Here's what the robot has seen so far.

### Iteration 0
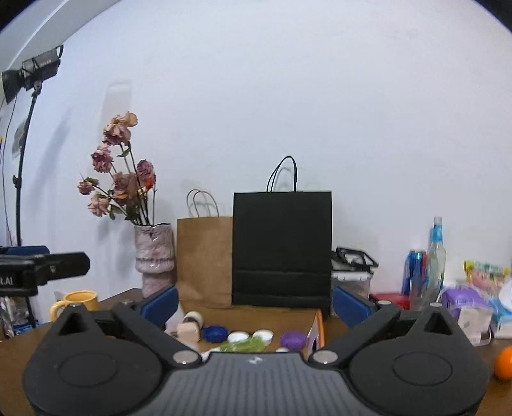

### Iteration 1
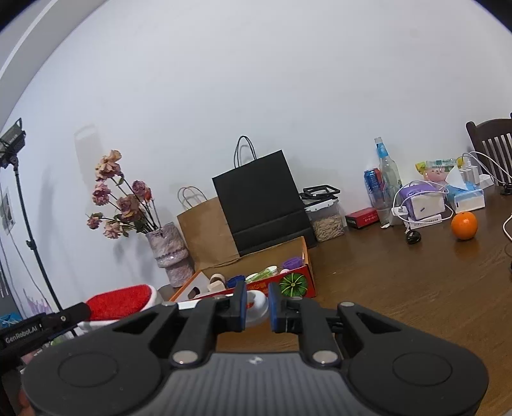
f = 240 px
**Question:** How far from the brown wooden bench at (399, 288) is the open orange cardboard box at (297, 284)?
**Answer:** 19.3 cm

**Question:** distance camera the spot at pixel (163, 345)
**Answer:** 7.0 cm

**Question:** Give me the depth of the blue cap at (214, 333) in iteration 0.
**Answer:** 46.5 cm

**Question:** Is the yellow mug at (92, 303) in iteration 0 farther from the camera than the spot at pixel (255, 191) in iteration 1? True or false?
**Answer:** false

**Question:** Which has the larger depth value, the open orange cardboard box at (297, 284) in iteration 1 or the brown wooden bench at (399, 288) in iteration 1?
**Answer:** the open orange cardboard box

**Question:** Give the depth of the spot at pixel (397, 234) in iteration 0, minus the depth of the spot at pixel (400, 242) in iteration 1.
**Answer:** 11.2 cm

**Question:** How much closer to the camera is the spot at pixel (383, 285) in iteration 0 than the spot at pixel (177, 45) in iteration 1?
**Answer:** 12.9 cm

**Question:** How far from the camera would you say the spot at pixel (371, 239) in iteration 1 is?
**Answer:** 60.4 cm

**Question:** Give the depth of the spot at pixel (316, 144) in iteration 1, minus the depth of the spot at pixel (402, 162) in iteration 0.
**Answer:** 19.6 cm

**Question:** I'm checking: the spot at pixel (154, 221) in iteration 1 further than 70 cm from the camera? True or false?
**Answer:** true

